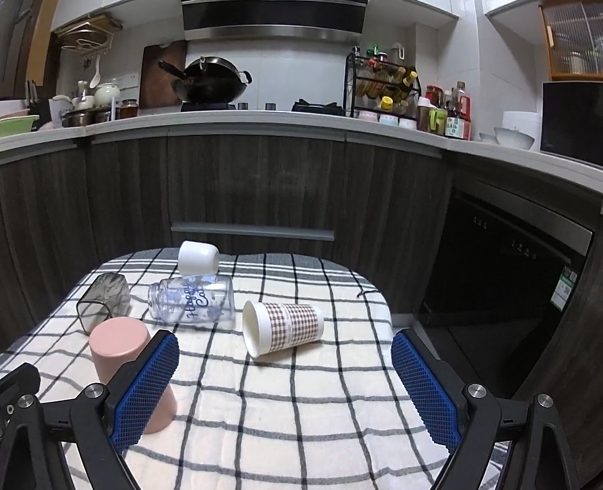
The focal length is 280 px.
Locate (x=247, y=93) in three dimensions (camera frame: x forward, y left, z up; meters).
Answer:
(1.270, 0.269, 0.791)

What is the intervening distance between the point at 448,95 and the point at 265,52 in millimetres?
923

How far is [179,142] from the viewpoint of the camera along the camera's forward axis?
32.39 inches

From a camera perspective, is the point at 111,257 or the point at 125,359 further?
the point at 111,257

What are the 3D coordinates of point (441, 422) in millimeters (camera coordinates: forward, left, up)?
(64, -43, -52)

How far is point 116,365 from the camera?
17.1 centimetres

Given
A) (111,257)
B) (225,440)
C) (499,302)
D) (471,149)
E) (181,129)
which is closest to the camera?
(225,440)

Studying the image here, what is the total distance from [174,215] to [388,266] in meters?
0.815

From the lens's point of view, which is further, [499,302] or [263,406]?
[499,302]

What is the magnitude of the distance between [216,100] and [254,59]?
42.9 cm

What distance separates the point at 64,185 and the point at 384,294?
130.0 cm

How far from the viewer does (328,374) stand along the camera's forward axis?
31.7 cm

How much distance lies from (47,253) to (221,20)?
4.176 ft

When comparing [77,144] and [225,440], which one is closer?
[225,440]

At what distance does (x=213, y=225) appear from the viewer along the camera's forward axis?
3.093 ft

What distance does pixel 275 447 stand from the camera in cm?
21.5

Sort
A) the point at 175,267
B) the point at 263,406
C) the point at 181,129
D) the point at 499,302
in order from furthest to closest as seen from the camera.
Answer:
the point at 181,129 → the point at 499,302 → the point at 175,267 → the point at 263,406

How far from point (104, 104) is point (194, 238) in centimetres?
96.6

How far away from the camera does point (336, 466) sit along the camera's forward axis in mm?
198

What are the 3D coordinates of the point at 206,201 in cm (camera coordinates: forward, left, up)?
(91.0, 32.6, 15.1)

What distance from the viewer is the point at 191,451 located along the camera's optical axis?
194mm

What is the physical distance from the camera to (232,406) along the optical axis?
0.845 feet

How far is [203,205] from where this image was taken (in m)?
0.914
